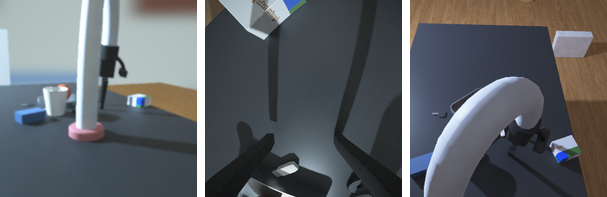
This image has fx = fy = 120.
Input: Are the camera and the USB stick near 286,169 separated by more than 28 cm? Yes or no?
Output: No
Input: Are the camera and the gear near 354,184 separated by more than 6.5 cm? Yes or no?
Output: Yes
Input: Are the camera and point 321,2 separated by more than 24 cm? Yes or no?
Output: No
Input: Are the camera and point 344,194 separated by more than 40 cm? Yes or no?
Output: No
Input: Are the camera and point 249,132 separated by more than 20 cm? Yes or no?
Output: No
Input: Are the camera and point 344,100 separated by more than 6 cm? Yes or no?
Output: Yes
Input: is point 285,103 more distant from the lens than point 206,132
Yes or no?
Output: No
